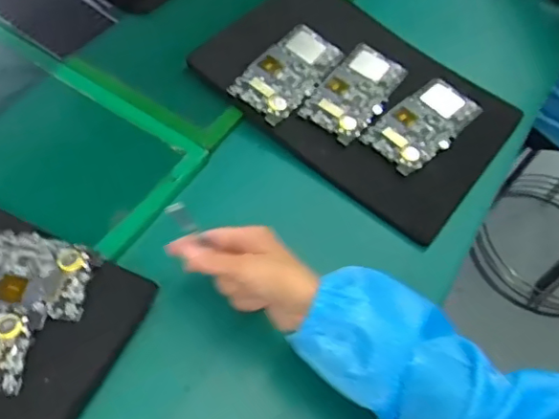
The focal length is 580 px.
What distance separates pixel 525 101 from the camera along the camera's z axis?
43.33 inches

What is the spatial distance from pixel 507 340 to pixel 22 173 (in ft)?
4.393

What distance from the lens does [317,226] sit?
672mm

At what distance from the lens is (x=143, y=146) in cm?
61.5

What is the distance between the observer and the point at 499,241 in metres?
1.893

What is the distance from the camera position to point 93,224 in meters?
0.576

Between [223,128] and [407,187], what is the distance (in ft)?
0.710

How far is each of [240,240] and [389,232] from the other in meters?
0.196

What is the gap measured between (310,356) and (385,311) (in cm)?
7.1

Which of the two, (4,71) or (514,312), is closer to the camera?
(4,71)

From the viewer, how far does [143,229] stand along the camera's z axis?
1.836ft

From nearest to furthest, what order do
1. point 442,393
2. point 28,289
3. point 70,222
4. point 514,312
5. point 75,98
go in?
point 442,393, point 28,289, point 70,222, point 75,98, point 514,312

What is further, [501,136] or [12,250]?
[501,136]

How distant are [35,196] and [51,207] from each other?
0.022m

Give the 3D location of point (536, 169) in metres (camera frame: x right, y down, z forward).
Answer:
(0.626, -0.098, 1.447)

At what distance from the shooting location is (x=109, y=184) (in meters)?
0.597

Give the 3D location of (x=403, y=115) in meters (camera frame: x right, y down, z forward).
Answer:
(0.144, -0.110, 0.680)

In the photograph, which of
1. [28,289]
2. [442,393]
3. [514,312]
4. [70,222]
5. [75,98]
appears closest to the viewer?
[442,393]

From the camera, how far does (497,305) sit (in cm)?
145.8

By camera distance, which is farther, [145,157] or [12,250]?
[145,157]

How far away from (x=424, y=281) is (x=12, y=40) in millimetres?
557

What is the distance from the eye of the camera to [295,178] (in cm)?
65.5

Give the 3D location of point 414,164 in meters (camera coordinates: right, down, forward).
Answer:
(0.149, -0.051, 0.647)
